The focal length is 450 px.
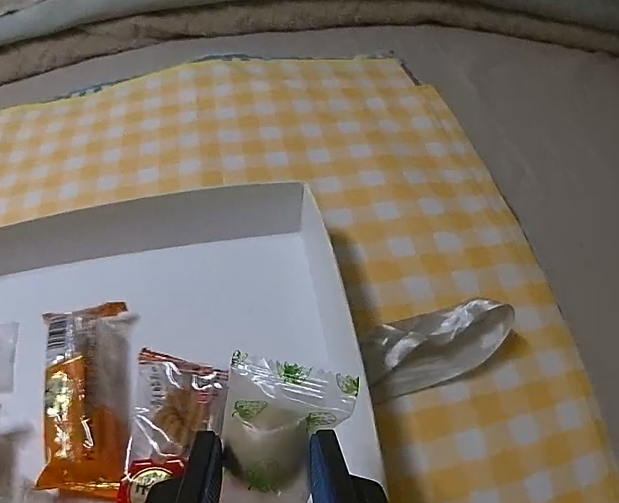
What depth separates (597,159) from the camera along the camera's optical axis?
459 mm

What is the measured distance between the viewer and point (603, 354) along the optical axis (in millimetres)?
290

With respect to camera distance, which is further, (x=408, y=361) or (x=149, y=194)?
(x=149, y=194)

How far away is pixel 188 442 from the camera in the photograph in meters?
0.21

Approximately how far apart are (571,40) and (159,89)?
0.75 m

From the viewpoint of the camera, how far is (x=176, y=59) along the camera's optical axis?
1.884ft

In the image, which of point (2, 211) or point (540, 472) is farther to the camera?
point (2, 211)

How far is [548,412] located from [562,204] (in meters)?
0.23

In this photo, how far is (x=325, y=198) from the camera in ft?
1.19

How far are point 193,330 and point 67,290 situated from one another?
0.354 feet

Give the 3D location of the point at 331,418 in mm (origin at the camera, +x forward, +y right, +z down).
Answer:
(120, 7, 47)

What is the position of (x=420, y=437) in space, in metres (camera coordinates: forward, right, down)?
(0.238, 0.067, 0.105)

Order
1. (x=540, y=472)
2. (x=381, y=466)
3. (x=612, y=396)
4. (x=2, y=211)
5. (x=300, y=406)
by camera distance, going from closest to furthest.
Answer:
(x=300, y=406) → (x=381, y=466) → (x=540, y=472) → (x=612, y=396) → (x=2, y=211)

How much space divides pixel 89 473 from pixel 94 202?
23.8cm

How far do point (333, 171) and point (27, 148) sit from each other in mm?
321

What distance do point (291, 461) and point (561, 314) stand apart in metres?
0.28

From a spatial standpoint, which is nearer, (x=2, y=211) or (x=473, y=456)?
(x=473, y=456)

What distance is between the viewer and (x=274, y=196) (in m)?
0.31

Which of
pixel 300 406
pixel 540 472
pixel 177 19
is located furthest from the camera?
pixel 177 19

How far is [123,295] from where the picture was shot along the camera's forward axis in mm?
294

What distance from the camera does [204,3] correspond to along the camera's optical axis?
0.59 m

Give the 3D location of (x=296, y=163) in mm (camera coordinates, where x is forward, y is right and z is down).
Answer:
(388, -10, -77)

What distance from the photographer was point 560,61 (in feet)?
2.11
